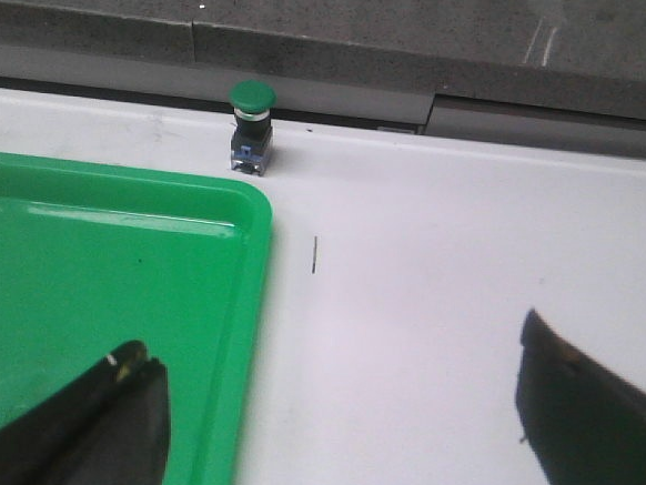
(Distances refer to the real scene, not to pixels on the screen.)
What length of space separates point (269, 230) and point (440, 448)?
0.192 meters

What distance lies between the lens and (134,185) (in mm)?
428

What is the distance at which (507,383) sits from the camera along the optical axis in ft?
1.265

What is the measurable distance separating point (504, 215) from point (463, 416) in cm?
20.1

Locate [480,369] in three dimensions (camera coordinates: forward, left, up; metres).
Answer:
(0.390, -0.111, -0.089)

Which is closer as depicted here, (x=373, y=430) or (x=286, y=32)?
(x=373, y=430)

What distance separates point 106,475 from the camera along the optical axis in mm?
92

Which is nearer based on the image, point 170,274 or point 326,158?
point 170,274

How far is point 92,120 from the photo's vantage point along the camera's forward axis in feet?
1.676

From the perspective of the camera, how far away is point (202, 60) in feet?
1.602

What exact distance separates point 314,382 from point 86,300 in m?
0.170

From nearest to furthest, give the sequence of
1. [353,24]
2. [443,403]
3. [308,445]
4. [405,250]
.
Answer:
1. [308,445]
2. [443,403]
3. [405,250]
4. [353,24]

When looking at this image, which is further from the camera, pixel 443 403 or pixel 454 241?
pixel 454 241

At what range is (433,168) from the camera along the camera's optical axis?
1.718 ft

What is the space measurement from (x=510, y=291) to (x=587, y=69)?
0.724 ft

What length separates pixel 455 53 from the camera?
18.93 inches

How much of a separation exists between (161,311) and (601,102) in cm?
42.8

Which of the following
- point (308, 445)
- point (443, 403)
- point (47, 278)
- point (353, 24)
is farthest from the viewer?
point (353, 24)

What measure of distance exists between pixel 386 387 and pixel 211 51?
32.1cm

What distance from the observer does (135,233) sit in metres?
0.430

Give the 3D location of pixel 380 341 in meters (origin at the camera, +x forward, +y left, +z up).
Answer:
(0.395, -0.041, -0.071)

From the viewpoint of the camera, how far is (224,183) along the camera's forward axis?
434mm

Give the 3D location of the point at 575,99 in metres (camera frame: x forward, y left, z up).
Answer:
(0.504, -0.234, 0.133)
